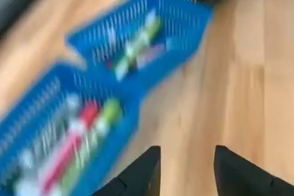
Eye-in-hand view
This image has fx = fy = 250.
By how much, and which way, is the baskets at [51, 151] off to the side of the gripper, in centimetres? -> 12.8 centimetres to the left
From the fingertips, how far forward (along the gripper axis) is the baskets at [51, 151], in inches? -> roughly 5.0 inches
